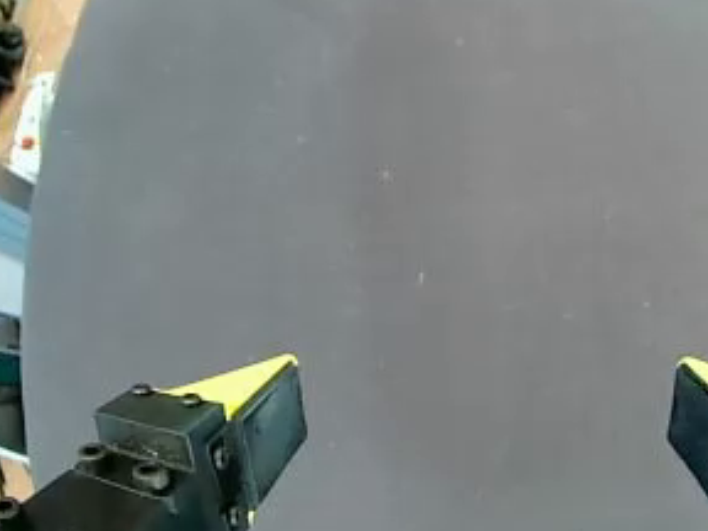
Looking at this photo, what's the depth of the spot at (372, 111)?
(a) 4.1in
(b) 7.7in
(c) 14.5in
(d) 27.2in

(c) 14.5in

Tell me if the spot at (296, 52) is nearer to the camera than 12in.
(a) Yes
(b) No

(b) No

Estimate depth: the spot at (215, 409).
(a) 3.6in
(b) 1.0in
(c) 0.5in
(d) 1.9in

(a) 3.6in

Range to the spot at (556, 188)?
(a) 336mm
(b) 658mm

(a) 336mm

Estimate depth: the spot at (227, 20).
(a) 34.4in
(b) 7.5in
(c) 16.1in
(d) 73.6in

(c) 16.1in

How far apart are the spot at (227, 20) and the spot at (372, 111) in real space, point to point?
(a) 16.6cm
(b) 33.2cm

(a) 16.6cm

